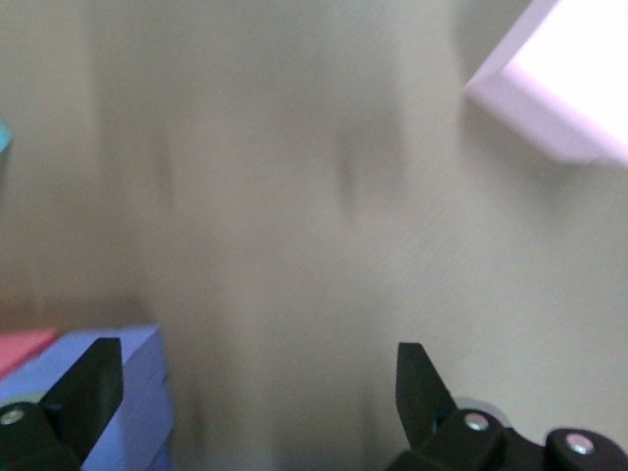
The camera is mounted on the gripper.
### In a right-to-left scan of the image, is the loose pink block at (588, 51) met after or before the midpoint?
Before.

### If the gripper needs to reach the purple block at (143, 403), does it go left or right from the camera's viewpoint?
Left.

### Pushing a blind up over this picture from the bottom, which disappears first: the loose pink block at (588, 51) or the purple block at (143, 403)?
The purple block.

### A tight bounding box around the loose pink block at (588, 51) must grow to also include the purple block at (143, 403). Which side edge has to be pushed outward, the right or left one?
Left.

